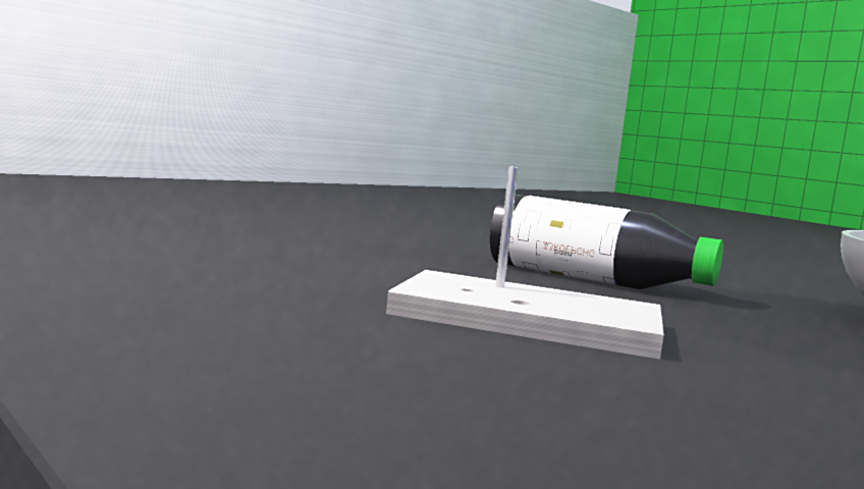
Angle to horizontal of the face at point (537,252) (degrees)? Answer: 68
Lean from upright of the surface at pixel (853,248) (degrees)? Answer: 6
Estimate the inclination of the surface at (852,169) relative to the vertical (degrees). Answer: 0
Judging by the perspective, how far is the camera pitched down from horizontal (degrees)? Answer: 9
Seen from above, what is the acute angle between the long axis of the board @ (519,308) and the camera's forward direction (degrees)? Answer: 76
